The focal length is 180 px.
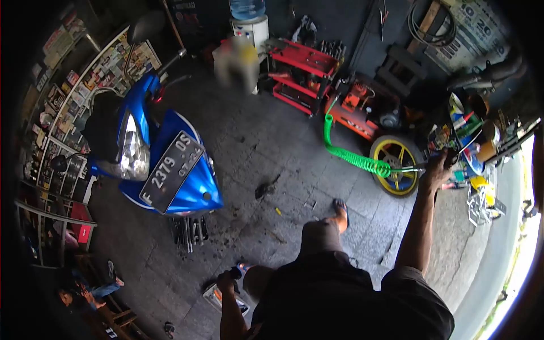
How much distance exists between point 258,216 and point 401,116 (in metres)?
1.372

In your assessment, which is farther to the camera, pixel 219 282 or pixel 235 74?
pixel 235 74

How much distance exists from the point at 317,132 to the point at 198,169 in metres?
1.155

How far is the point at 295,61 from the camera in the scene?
1.124 meters

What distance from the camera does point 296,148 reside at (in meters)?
1.442

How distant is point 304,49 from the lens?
3.688 ft

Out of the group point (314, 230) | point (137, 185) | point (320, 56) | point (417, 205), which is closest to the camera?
point (417, 205)

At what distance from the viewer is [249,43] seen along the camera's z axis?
44.47 inches

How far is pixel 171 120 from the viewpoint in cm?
52.3

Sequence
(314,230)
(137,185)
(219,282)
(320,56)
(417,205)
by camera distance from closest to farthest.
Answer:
1. (417,205)
2. (137,185)
3. (219,282)
4. (314,230)
5. (320,56)

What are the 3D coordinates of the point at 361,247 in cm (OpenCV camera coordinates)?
(65.6, 62.9, 120.0)

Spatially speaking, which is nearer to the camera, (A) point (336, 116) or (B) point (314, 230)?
(B) point (314, 230)

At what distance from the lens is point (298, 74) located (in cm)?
126.8

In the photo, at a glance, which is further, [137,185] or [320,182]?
[320,182]

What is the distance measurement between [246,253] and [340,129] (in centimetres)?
127.5

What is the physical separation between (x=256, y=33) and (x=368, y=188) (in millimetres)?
1577

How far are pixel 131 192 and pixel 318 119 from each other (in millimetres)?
1438

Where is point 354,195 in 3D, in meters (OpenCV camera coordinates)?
(0.606, 0.214, 1.337)

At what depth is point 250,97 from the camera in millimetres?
1537

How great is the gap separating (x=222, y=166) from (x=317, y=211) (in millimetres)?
838

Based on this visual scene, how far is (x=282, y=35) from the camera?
1175 mm

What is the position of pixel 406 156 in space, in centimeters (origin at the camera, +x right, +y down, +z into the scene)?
(93.1, -9.6, 103.8)

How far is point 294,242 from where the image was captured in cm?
122.2
